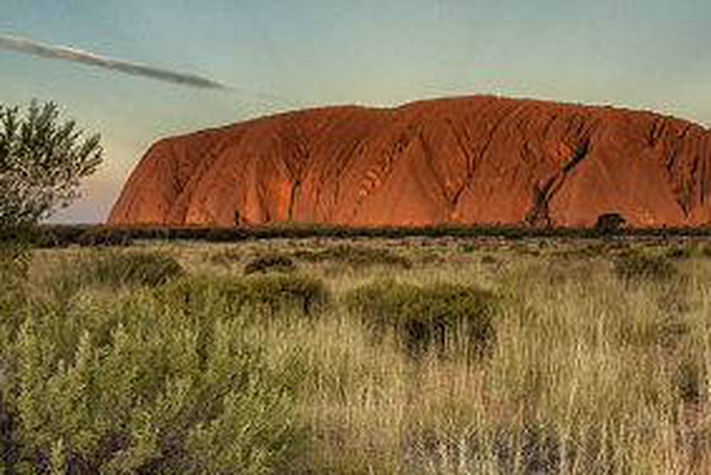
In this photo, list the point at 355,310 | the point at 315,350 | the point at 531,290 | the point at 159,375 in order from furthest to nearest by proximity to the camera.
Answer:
1. the point at 531,290
2. the point at 355,310
3. the point at 315,350
4. the point at 159,375

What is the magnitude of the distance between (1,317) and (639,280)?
48.3ft

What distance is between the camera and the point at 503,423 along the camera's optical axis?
5.74 m

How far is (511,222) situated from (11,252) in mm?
72477

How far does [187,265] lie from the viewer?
22.1 m

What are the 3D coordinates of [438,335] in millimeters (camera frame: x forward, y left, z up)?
(9839, -1033, -1242)

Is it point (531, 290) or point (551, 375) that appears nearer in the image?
point (551, 375)

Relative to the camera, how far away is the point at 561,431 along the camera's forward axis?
5.19 meters

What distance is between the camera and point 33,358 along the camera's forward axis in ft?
12.2

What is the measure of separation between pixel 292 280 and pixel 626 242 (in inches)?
1193

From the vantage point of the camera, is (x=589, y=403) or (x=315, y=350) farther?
(x=315, y=350)

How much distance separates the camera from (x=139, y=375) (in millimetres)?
4111

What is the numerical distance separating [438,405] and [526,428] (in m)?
0.68

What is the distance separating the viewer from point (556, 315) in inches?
388

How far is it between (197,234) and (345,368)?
51821mm

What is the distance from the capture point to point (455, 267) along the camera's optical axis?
21441 mm

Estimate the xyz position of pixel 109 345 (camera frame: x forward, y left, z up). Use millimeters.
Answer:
(4486, 1415, -628)

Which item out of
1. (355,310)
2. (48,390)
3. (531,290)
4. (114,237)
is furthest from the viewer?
(114,237)

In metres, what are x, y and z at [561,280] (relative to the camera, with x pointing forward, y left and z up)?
(17.10, -4.44, -0.96)

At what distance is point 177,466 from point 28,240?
629 centimetres

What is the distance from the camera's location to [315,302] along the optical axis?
38.5 feet

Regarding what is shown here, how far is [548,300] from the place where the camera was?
1255 centimetres

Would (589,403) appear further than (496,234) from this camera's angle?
No
